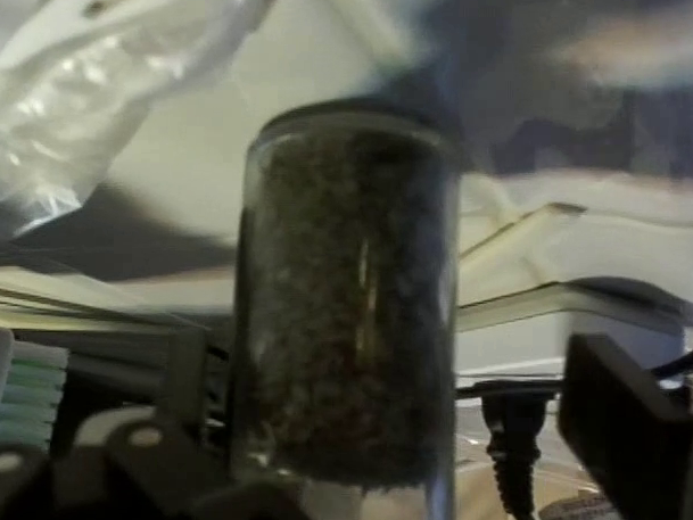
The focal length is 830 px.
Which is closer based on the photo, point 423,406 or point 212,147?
point 423,406

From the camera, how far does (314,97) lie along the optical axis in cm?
14.5

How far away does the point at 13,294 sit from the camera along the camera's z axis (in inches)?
11.96

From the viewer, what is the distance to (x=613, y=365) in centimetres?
15.4

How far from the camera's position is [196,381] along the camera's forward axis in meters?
0.137

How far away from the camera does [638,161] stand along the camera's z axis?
0.537 ft

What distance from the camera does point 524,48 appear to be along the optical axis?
12.9 cm

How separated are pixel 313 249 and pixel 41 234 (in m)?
0.118

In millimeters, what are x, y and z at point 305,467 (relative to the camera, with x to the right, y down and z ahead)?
(-7, 35, 139)

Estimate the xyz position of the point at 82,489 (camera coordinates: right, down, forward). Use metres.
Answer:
(-0.037, 0.032, 0.111)

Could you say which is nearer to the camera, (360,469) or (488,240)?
(360,469)

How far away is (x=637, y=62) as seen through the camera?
132 mm

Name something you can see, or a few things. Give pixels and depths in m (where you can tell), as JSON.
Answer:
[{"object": "small clear glass bottle", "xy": [348, 315]}, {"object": "green-bristled brush", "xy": [24, 388], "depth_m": 0.271}]

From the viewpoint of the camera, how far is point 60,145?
13.6 cm

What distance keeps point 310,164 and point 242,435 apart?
0.163ft

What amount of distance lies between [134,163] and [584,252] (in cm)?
11.2

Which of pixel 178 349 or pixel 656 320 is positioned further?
pixel 656 320

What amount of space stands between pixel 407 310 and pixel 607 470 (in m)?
0.046
